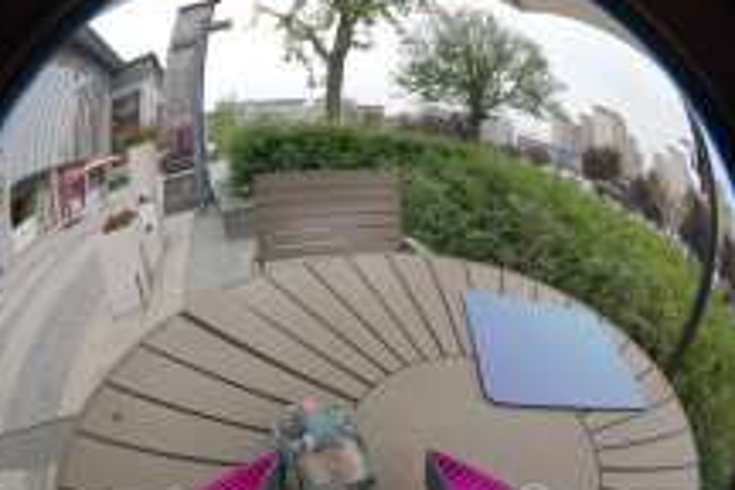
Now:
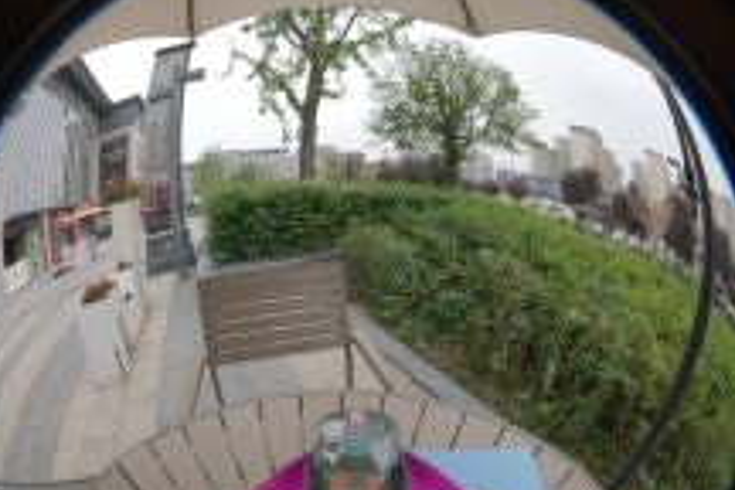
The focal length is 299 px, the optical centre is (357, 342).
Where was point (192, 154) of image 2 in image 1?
[214, 98]
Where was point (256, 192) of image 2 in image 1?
[285, 129]
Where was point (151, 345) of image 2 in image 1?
[171, 274]
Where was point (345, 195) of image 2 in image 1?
[373, 137]
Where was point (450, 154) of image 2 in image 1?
[476, 112]
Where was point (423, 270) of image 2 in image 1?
[451, 210]
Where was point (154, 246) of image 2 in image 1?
[172, 186]
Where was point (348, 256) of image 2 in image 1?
hidden
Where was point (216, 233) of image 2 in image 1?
[242, 167]
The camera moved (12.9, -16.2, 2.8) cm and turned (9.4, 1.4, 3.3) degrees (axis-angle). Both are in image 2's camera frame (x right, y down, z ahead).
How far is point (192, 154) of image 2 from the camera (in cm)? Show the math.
In image 1: (214, 98)
Lens distortion: too large to triangulate
Depth by eye: about 358.5 cm
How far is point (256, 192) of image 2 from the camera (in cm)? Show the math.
In image 1: (285, 129)
Lens distortion: too large to triangulate
Depth by eye: about 275.2 cm
